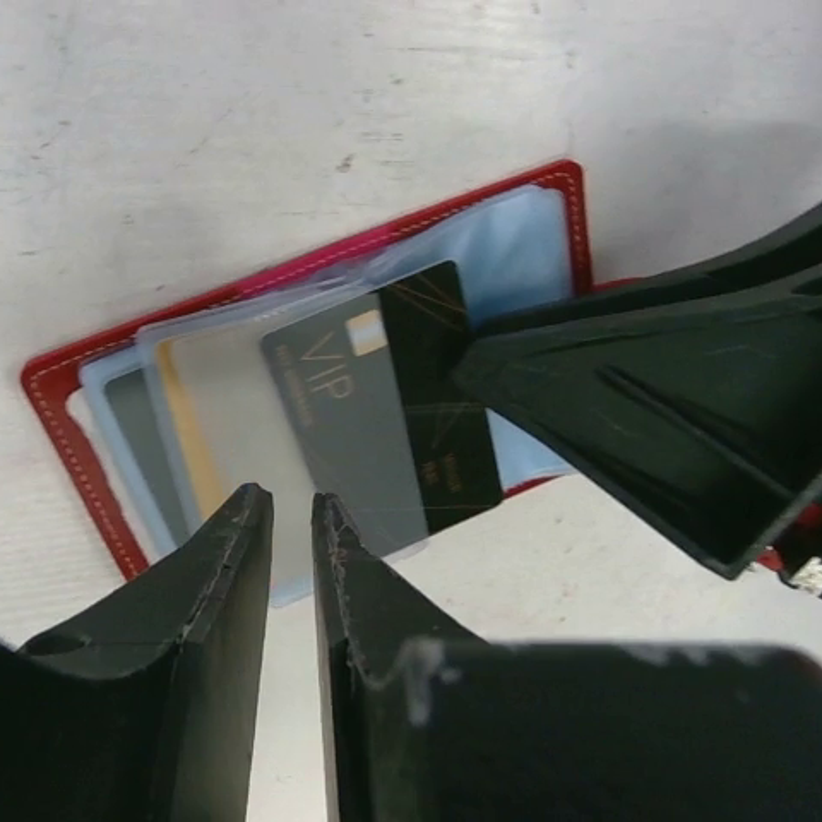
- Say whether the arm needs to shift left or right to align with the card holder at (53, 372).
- Left
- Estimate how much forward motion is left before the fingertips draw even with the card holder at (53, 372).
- 4.4 cm
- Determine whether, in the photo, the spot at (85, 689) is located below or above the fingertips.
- Below
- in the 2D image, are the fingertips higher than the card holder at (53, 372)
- No
